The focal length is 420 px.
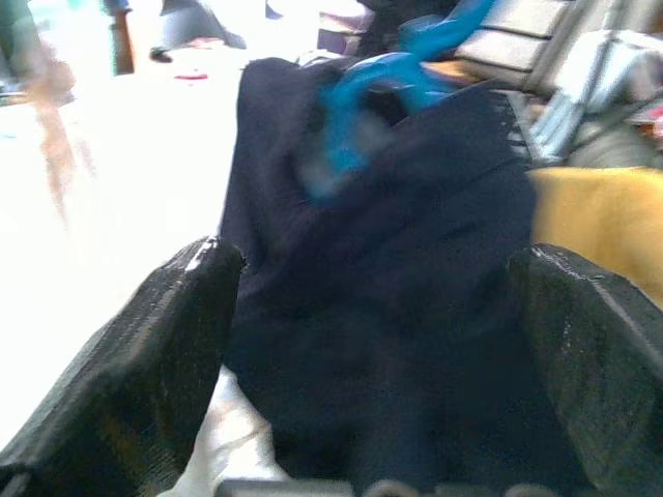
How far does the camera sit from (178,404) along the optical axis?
0.068 m

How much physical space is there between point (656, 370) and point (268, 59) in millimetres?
234

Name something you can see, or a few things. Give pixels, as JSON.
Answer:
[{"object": "dark garment", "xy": [394, 311]}]

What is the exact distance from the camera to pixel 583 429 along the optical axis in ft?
0.241

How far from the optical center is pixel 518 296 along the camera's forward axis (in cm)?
9.8

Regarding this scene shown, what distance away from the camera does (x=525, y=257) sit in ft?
0.319

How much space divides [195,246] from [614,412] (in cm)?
8.3

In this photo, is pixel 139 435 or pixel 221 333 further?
pixel 221 333

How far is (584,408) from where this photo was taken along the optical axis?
74 mm

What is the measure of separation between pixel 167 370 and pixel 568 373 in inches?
2.84

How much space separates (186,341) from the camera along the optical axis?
70mm

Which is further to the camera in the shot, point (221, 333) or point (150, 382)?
point (221, 333)

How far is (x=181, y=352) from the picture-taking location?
0.068 metres

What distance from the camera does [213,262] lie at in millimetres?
85

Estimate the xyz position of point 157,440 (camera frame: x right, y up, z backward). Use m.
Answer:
(-0.027, -0.030, -0.064)

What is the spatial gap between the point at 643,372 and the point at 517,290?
40 millimetres

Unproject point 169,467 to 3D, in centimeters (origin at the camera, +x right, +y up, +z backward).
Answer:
(-2.7, -3.7, -6.8)

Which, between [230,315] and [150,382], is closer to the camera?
[150,382]
